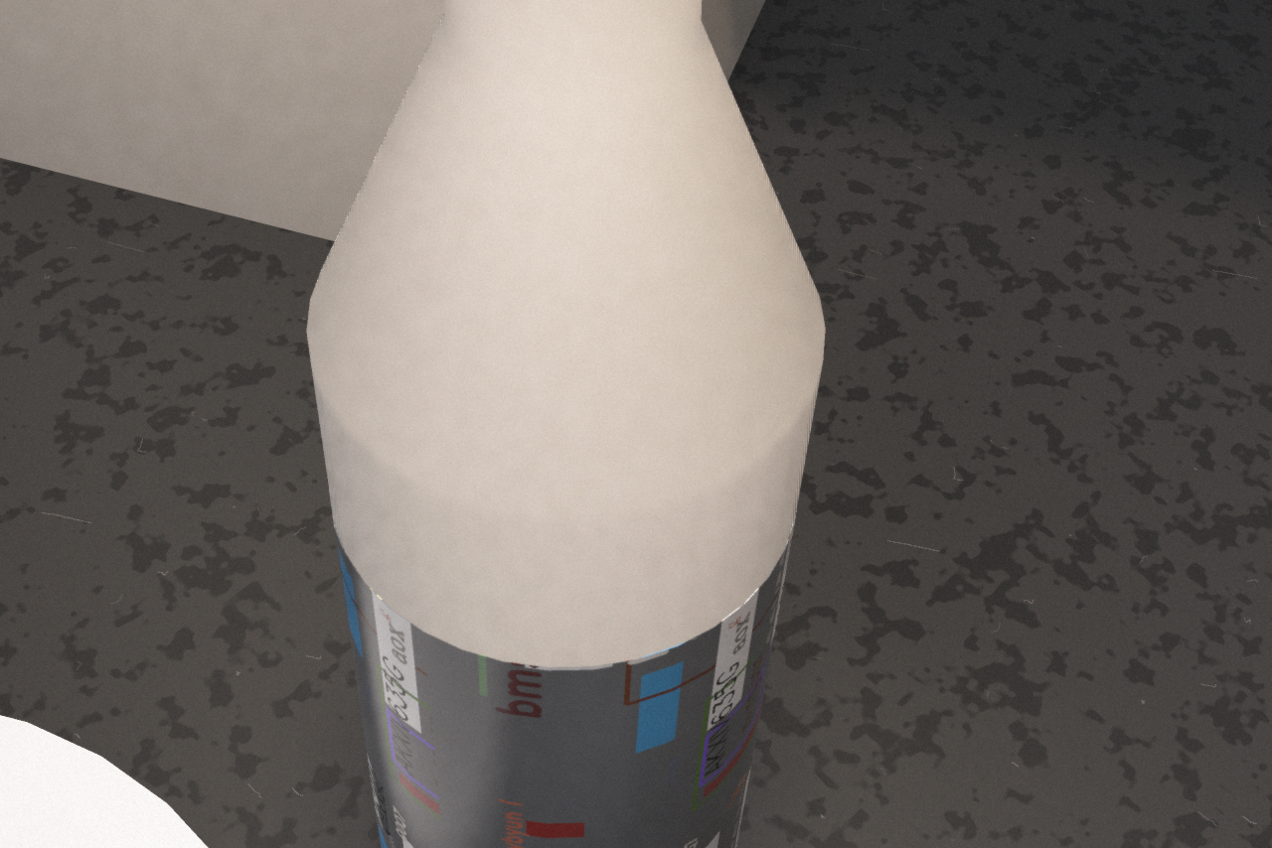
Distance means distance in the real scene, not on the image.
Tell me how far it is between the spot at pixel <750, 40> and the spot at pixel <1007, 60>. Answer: The spot at pixel <750, 40> and the spot at pixel <1007, 60> are 9.3 cm apart.
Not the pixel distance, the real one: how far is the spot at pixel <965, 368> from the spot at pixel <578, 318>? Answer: A string stretched from the spot at pixel <965, 368> to the spot at pixel <578, 318> would measure 31.2 cm.
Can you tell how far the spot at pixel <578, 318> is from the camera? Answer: From the lens, the spot at pixel <578, 318> is about 21.2 cm away.
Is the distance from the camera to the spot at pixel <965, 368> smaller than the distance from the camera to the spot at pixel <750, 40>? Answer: Yes
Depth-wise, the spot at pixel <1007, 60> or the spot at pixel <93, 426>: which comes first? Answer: Between the spot at pixel <1007, 60> and the spot at pixel <93, 426>, the one that comes first in depth is the spot at pixel <93, 426>.
